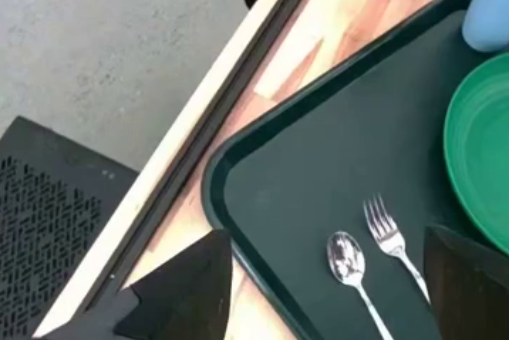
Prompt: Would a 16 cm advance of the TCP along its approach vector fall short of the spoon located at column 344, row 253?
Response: Yes

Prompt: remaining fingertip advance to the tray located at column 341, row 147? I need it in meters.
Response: 0.372 m more.

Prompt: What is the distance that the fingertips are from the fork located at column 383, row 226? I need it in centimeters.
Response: Close to 36.8 cm.

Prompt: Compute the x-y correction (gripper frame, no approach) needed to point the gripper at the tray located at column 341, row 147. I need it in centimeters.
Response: Aligning the claw with the tray located at column 341, row 147 in the tool frame takes 4.9 cm right and 9.1 cm down.

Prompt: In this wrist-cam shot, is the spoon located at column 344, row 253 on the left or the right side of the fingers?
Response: The spoon located at column 344, row 253? right.

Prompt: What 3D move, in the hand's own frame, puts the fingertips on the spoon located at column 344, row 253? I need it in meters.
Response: The gripper should go 0.046 m right, 0.169 m down and 0.285 m forward.

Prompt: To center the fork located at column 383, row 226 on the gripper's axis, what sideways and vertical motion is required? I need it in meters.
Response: To line the gripper up with the fork located at column 383, row 226 in its own frame, it should move 0.088 m right and 0.158 m down.

